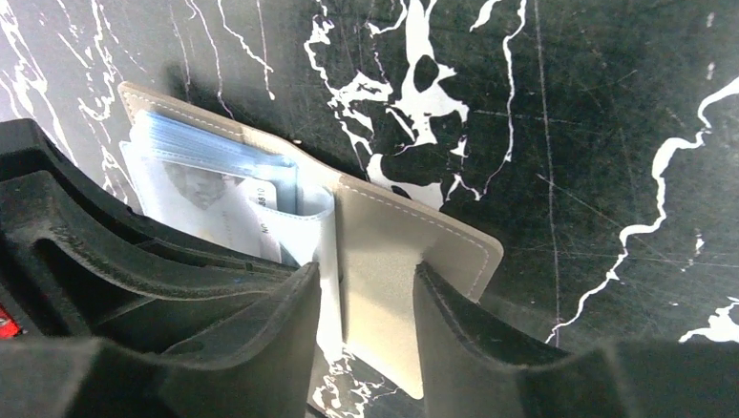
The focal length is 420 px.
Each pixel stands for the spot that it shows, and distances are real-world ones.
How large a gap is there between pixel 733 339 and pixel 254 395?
0.121 m

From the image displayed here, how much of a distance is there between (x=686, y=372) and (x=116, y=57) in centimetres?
21.0

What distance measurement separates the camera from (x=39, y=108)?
24.8 centimetres

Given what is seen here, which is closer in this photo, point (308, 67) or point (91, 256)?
point (91, 256)

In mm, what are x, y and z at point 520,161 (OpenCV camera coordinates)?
(40, -12, 108)

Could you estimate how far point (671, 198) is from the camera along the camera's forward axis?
3.70 inches

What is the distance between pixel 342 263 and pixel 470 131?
0.086 m

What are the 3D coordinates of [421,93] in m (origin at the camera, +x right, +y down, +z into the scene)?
(0.014, -0.031, 0.111)

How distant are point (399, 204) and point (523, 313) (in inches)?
2.22

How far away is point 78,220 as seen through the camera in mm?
96

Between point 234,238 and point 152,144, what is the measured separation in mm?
48

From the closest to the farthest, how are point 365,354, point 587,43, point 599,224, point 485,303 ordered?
point 587,43 < point 599,224 < point 485,303 < point 365,354

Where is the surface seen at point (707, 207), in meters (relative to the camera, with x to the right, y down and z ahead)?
(0.076, 0.000, 0.091)

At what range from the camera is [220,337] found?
7.9cm

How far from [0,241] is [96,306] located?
0.036 metres

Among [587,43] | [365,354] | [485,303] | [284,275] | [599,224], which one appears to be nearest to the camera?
[587,43]

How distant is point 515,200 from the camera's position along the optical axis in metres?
0.116

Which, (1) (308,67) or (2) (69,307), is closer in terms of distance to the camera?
(2) (69,307)

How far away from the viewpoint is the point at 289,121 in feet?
0.472

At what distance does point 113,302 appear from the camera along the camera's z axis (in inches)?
4.46

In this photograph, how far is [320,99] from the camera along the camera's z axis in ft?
0.429

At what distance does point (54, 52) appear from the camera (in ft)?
0.655

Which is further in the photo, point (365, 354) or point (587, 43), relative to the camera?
point (365, 354)
